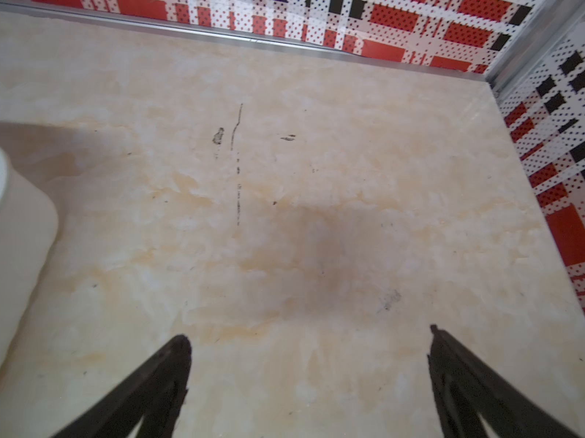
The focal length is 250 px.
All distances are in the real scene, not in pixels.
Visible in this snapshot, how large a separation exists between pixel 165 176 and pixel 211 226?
0.073 metres

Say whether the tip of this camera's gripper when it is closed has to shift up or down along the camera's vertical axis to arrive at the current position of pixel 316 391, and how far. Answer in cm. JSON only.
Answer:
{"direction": "down", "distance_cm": 7.2}

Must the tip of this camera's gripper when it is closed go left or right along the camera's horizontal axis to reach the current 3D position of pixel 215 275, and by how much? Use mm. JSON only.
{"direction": "left", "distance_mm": 71}

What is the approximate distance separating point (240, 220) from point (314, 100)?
18.5 cm

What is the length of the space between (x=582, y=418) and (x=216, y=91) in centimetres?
46.5

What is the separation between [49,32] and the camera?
339mm

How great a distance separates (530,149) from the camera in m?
0.343

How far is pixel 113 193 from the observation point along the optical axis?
242 mm

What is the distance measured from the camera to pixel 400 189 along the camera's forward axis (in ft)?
0.873

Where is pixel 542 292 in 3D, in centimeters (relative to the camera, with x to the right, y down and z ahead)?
(24.5, 6.7, 22.9)

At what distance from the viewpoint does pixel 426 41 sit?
0.348 metres

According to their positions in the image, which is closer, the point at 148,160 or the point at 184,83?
the point at 148,160

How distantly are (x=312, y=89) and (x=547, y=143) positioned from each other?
13.00 inches

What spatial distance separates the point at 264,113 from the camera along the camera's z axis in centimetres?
30.4

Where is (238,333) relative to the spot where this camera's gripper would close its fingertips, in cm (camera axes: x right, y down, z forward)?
(-4.8, 3.5, 10.4)

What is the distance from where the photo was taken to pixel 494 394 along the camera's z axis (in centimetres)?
6.3

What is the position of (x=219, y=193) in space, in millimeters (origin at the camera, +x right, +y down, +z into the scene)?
(-72, -23, 249)

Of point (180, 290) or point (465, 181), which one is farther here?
point (465, 181)

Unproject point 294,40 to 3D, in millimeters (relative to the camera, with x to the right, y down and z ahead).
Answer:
(4, -242, 356)

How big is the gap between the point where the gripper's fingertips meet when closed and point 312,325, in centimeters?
11.4

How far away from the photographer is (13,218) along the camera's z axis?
164mm

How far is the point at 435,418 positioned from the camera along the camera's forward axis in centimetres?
18.3

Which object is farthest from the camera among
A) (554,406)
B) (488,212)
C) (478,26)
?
(478,26)

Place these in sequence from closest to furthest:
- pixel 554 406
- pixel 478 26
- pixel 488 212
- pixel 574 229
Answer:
pixel 554 406, pixel 488 212, pixel 574 229, pixel 478 26

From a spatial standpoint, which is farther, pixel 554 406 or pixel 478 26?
pixel 478 26

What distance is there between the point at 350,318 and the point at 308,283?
0.147 ft

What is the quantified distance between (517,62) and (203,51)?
460 millimetres
